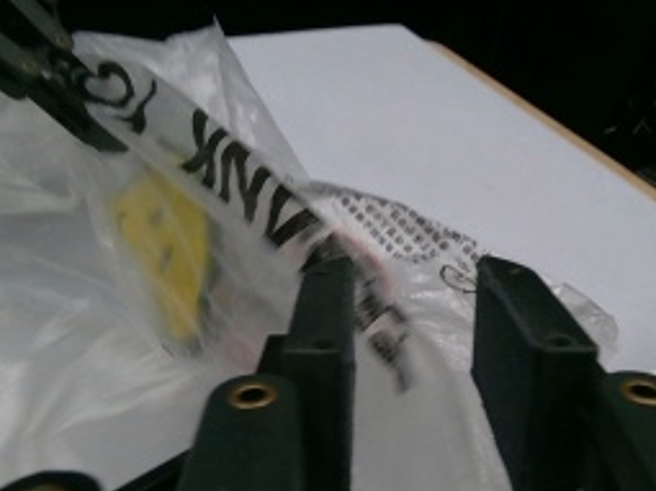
Between the surface at [585, 109] and the surface at [16, 428], how far is it (mm)? Digits only.
1911
I want to know how far the surface at [142, 129] is from the surface at [351, 75]. (Unit: mm) Digits only.
302
What's the front-to-back distance from the surface at [142, 129] to the surface at [351, 75], relative to the camera (mm)? Digits only.
269
what's the real distance the surface at [600, 75] to the surface at [623, 235]
(Unit: mm) Digits only.
1595
What's the range from the camera to the surface at [16, 428] (mm)? Digits only.
218
